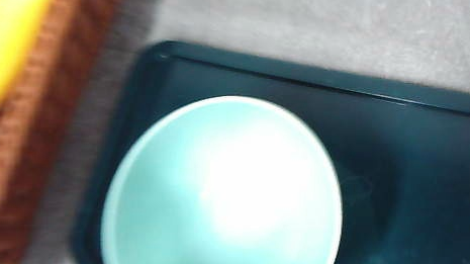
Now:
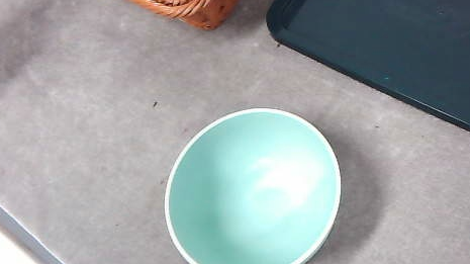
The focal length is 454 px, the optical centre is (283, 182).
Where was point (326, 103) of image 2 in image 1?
out of view
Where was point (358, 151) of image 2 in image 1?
out of view
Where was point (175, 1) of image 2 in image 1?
out of view
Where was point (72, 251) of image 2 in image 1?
out of view
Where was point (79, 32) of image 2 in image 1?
out of view
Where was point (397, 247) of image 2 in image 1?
out of view
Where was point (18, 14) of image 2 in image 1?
out of view
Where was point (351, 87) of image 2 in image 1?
out of view
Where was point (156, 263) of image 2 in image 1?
out of view
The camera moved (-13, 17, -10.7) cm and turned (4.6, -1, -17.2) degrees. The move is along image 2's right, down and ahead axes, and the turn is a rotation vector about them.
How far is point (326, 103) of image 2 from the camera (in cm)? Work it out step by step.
In image 1: out of view, so can't triangulate
Depth by eye ≈ 37.0 cm
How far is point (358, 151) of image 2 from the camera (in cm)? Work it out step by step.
In image 1: out of view, so can't triangulate
Depth by eye ≈ 35.0 cm
